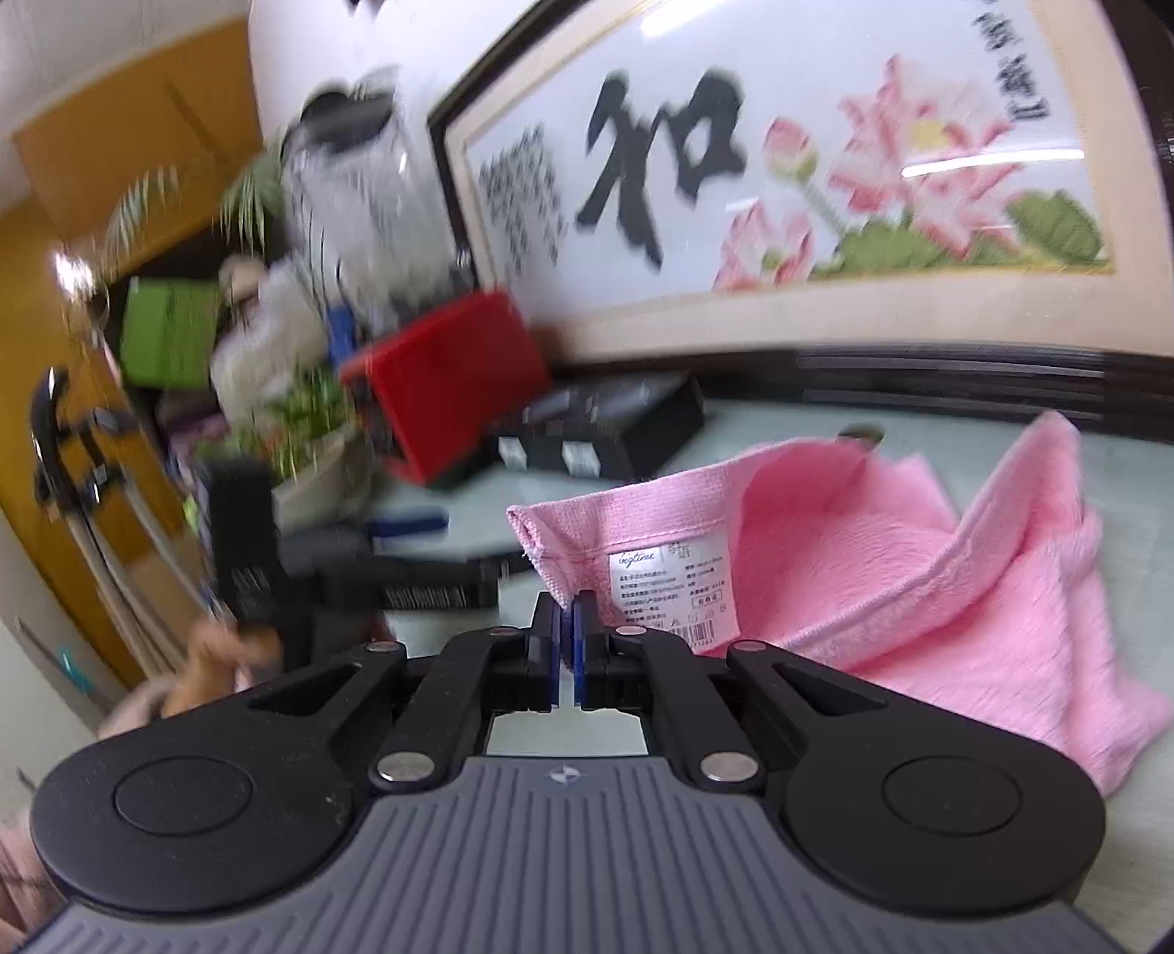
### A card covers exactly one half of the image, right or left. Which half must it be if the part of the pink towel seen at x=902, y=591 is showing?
left

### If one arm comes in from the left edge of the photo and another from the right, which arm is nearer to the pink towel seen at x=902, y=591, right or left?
right

